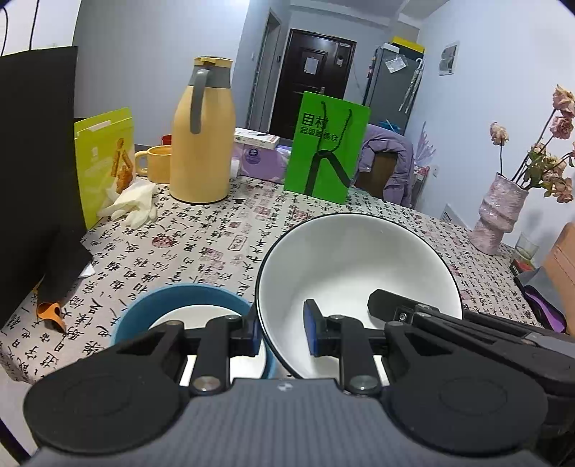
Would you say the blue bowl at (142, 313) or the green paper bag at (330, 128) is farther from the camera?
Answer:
The green paper bag is the more distant one.
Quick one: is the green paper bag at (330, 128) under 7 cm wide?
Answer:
no
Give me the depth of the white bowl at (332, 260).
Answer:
It's roughly 17.4 cm from the lens.
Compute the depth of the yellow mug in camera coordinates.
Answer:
61.1 cm, roughly.
